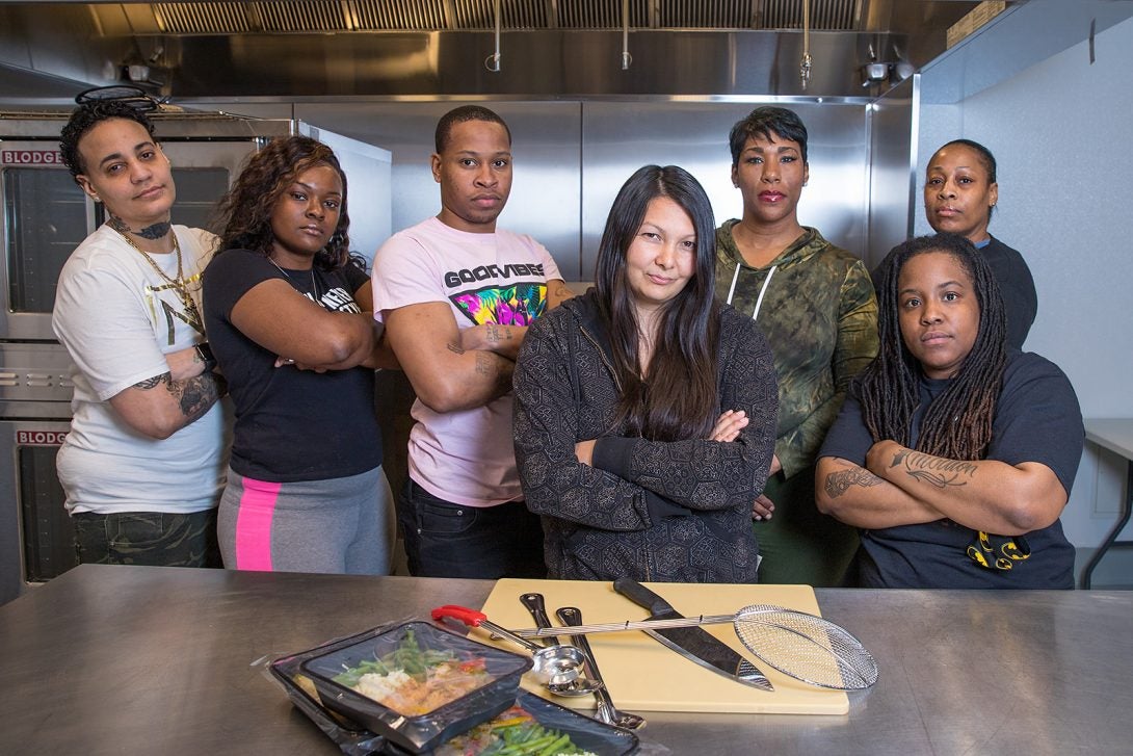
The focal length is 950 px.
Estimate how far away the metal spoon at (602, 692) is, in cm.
107.6
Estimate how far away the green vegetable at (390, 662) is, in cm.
106.7
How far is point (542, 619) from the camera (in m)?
1.117
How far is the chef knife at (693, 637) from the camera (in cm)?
121.5
